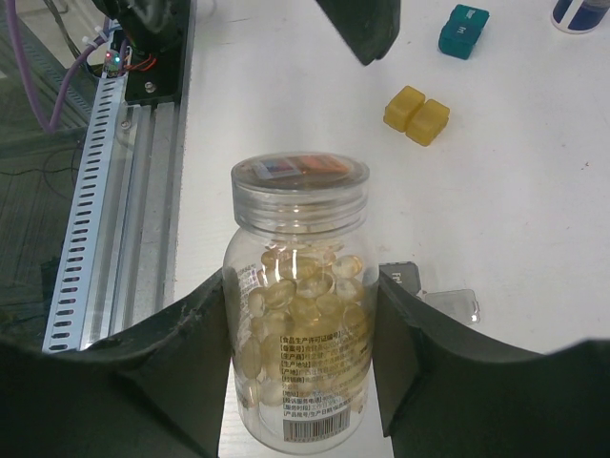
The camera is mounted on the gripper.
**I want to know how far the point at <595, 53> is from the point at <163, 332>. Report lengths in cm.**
52.9 centimetres

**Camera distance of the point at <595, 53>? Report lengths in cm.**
41.0 centimetres

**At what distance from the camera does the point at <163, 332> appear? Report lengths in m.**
0.083 metres

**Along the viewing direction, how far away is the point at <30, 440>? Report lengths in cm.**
4.1 centimetres

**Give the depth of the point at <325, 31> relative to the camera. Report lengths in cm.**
46.7 centimetres

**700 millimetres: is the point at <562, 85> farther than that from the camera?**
no

